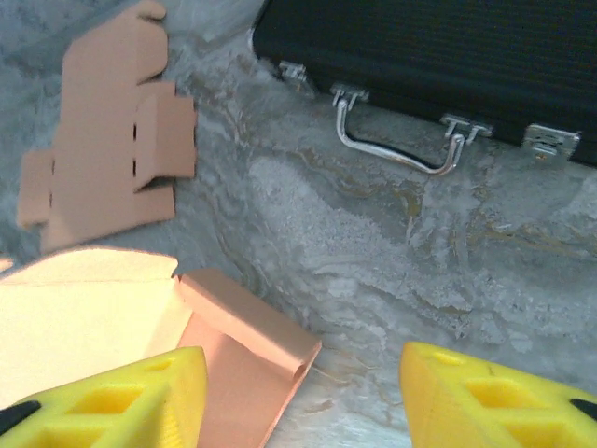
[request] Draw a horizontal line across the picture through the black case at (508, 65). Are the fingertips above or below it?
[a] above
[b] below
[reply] b
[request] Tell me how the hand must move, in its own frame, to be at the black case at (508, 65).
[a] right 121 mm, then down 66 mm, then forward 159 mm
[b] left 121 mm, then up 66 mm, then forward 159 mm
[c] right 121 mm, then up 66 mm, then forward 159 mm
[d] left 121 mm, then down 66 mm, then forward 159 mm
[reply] c
